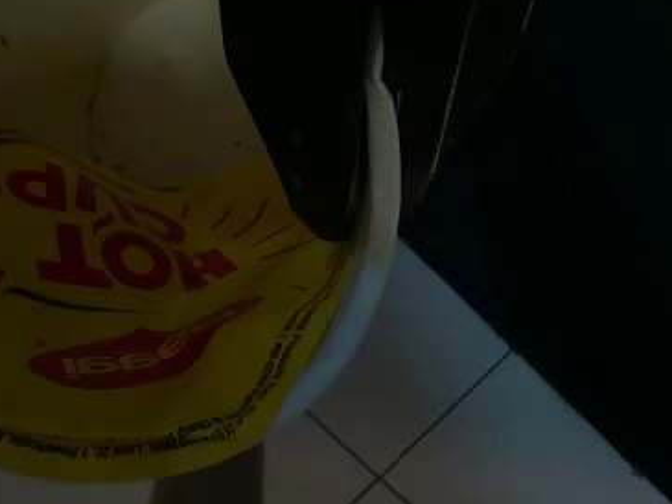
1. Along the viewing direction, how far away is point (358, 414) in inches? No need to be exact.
28
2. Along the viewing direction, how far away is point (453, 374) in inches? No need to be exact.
28
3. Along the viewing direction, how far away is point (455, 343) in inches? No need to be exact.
28
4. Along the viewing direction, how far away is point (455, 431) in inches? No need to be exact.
28
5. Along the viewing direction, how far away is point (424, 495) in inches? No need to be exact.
28
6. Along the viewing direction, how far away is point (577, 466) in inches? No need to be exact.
28
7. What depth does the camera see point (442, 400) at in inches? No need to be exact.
28
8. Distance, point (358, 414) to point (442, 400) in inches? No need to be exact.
3
